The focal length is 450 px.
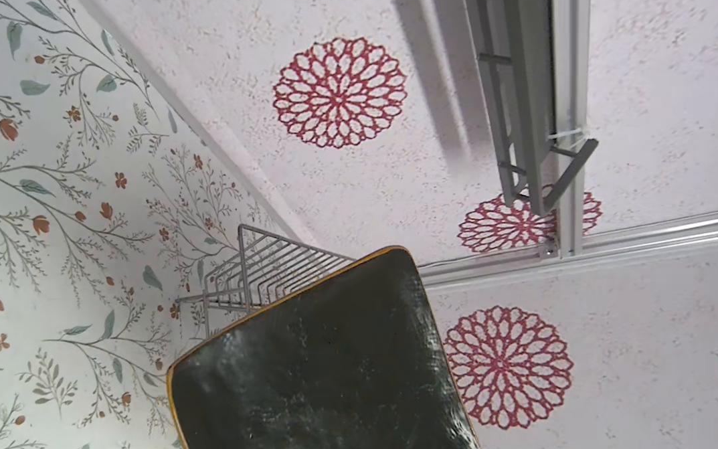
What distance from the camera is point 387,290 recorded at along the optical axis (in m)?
0.329

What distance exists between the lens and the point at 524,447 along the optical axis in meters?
0.791

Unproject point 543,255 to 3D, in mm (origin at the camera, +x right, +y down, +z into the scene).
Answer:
(317, 59, 915)

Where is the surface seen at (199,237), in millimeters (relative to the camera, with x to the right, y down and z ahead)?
(-199, 15, 530)

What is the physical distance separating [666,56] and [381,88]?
0.297 m

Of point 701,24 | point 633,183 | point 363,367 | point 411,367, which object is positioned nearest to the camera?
point 363,367

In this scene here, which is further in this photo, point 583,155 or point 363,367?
point 583,155

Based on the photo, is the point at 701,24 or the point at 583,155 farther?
the point at 583,155

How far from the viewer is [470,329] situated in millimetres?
917

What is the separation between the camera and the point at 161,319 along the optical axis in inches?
17.11

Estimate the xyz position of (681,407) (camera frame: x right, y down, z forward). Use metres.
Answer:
(0.453, 0.257, 0.764)

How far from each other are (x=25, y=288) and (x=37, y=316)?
0.024m

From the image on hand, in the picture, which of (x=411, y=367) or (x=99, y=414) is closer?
(x=411, y=367)

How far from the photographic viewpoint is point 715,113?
0.681 m

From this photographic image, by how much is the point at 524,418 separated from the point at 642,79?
0.493 m

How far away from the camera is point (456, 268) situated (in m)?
0.959

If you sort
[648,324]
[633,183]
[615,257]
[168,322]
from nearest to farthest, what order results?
[168,322]
[633,183]
[648,324]
[615,257]

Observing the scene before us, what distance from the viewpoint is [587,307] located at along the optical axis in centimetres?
87.4

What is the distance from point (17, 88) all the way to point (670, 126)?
748 millimetres

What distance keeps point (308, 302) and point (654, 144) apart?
0.612 meters

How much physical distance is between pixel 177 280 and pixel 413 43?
37.1 cm

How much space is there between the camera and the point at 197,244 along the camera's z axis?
0.523 meters

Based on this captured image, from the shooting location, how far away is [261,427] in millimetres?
220
